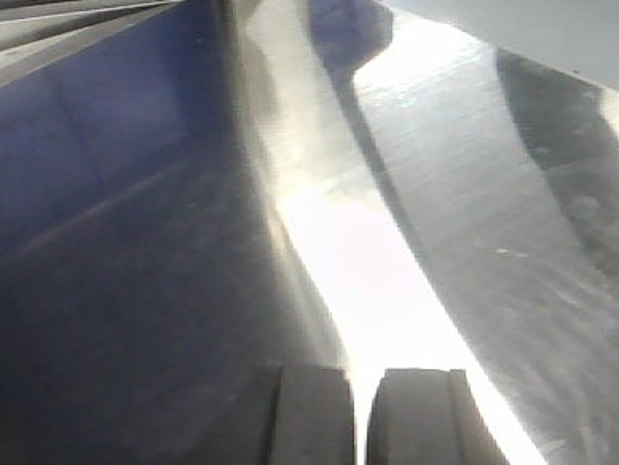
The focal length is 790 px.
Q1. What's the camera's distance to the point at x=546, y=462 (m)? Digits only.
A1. 0.226

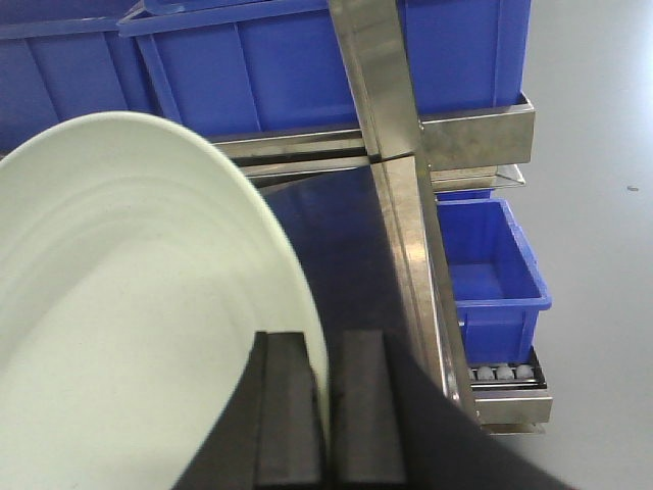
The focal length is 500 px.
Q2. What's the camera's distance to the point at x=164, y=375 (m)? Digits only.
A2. 0.178

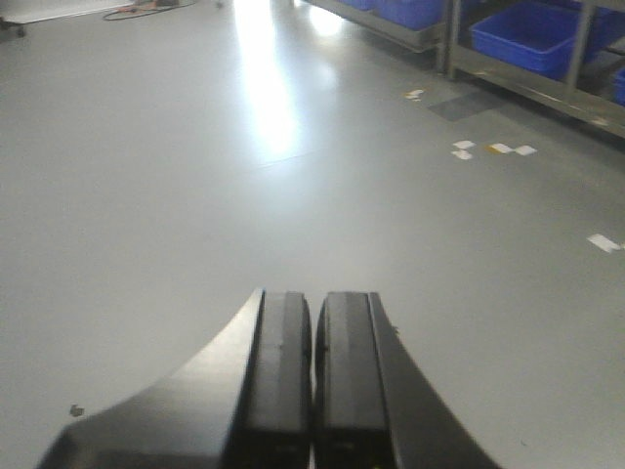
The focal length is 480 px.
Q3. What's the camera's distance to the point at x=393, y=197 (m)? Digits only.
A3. 1.641

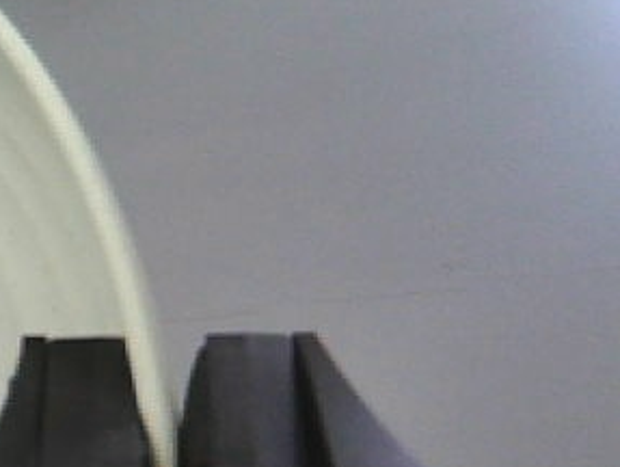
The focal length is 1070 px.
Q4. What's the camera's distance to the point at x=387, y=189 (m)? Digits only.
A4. 1.627

